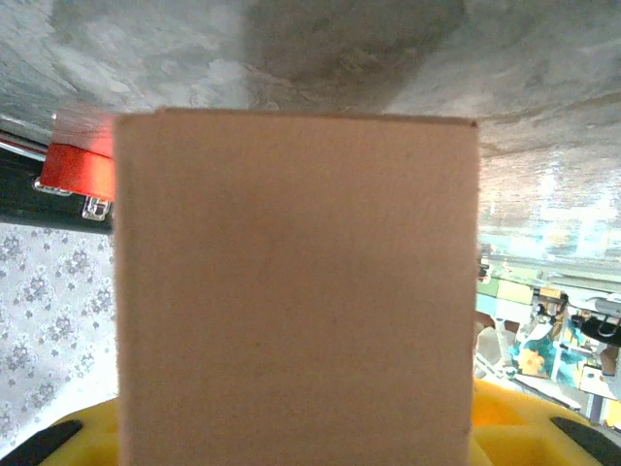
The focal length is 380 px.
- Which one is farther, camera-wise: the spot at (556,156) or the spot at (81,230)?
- The spot at (81,230).
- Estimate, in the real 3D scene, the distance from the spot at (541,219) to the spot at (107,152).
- 10in.
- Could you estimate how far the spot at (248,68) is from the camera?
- 3in.
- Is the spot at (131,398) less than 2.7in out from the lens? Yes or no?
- Yes.
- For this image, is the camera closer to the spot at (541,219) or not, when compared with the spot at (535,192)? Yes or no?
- No.
